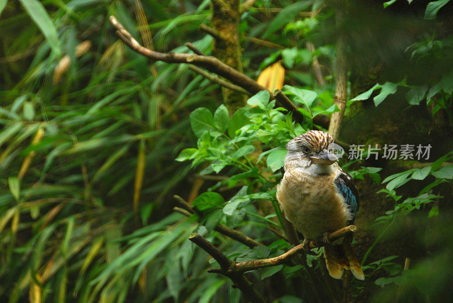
### the camera and the tree branch @ [206, 65] more than 100 cm apart?
yes

### the camera and the bird @ [320, 199] more than 70 cm apart?
yes

### the camera and the point at [415, 161] more than 300 cm apart?
no

